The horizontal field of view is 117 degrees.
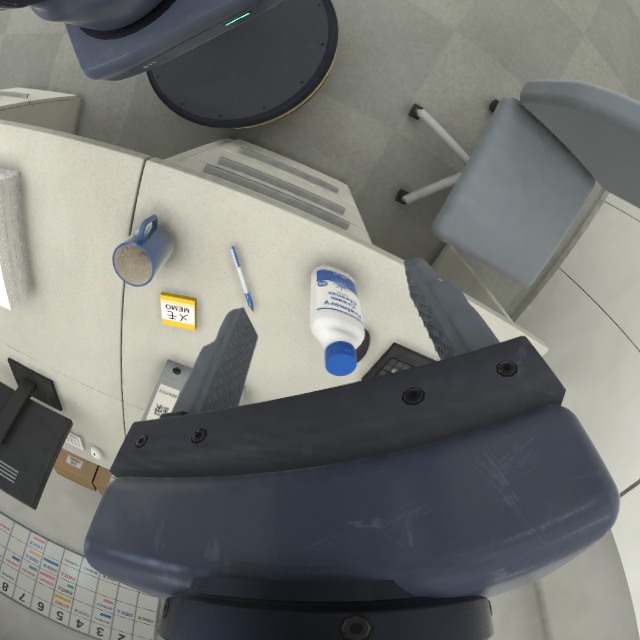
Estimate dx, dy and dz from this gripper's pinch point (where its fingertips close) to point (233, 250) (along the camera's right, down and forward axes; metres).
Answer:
(-0.148, -0.107, 0.347)

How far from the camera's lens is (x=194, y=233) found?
49.2 centimetres

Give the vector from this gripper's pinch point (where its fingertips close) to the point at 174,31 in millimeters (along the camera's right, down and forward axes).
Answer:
(-157, -295, 48)

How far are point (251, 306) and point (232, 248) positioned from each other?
0.122 m

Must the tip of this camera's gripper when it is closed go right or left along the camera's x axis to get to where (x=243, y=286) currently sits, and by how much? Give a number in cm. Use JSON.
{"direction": "left", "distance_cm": 14.1}

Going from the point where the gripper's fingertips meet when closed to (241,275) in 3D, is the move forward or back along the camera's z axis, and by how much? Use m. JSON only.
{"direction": "forward", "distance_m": 0.380}

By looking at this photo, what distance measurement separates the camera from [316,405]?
0.066 metres

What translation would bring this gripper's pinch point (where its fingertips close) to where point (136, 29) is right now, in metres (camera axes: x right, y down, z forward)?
(-0.202, -0.306, 0.035)

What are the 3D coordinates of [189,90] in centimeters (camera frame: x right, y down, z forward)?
(-37.8, -66.5, 68.0)

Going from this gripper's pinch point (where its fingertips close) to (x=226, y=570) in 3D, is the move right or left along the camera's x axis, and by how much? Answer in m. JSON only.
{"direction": "left", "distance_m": 0.018}

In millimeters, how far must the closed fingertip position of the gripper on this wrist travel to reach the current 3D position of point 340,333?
246

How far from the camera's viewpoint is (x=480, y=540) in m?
0.032

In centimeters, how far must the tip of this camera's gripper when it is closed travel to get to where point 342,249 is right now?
38.0

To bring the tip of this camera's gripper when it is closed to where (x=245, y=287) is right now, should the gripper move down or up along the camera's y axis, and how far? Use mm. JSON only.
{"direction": "up", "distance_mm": 49}

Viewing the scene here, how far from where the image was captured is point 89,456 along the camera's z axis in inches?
41.83

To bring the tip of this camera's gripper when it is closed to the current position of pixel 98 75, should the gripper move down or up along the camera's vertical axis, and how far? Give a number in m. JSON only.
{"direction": "up", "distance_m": 0.278}

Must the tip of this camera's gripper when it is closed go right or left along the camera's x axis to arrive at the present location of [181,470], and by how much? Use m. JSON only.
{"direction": "left", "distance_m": 0.034}

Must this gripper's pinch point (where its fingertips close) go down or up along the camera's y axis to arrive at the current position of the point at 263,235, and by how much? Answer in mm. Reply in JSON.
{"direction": "up", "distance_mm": 130}
